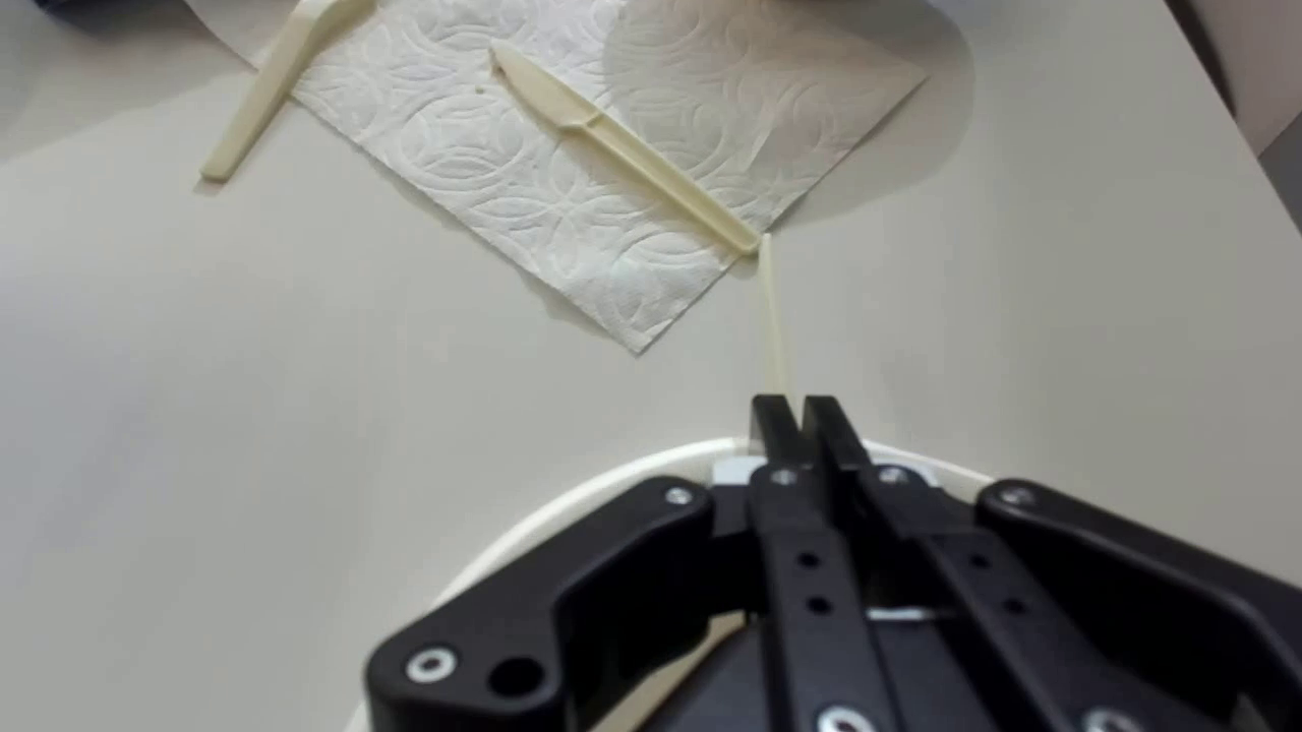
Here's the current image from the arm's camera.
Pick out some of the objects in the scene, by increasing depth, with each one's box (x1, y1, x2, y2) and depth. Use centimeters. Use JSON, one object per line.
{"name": "beige plastic knife", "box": [490, 40, 761, 255], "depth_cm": 28.2}
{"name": "white paper napkin", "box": [187, 0, 925, 352], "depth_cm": 29.3}

